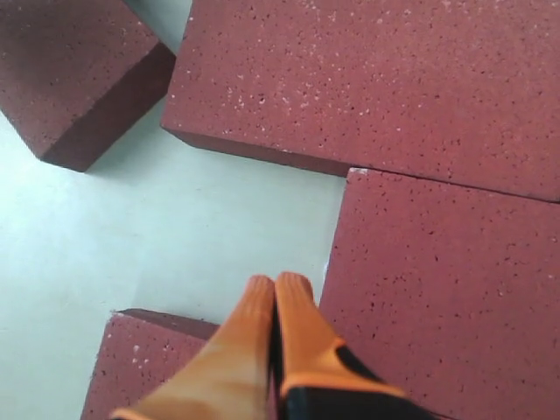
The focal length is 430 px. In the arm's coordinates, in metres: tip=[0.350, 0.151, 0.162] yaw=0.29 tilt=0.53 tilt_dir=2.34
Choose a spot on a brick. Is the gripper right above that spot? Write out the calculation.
Brick: pixel (442, 289)
Where the gripper would land: (332, 271)
Gap right in the picture ≈ 0.058 m
Gap up in the picture ≈ -0.008 m
Picture right, in the arm's axes = (cos(yaw), sin(yaw)) = (cos(0.29), sin(0.29)) = (0.958, 0.286)
Picture up, in the arm's axes = (-sin(yaw), cos(yaw)) = (-0.286, 0.958)
Move = gap right · picture right + gap up · picture up = 0.058 · (0.958, 0.286) + (-0.008) · (-0.286, 0.958) = (0.058, 0.009) m
Goal = tip + move = (0.350, 0.151) + (0.058, 0.009) = (0.408, 0.160) m
Distance to move = √(0.058² + 0.009²) = 0.059 m
Lined up (within 0.02 m)? 0.059 ≥ 0.02, so no
